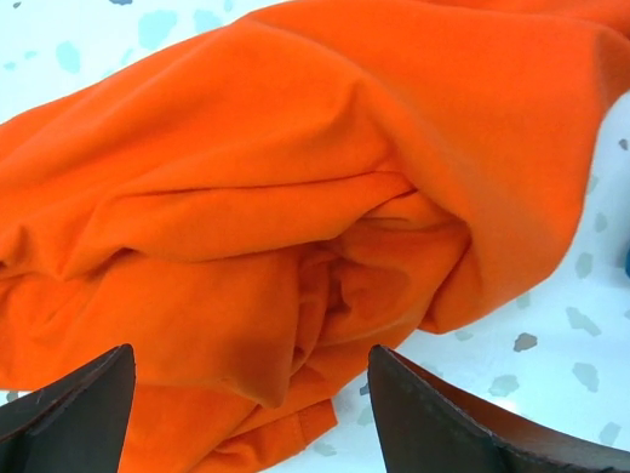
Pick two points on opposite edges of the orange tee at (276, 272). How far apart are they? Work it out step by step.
True size ~ 17.9 cm
Endpoints: (176, 44), (331, 396)
Size in the image = sqrt((331 - 176)**2 + (396 - 44)**2) = 385 px
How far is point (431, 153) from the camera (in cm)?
15.6
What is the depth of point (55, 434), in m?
0.089
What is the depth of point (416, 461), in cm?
10.5
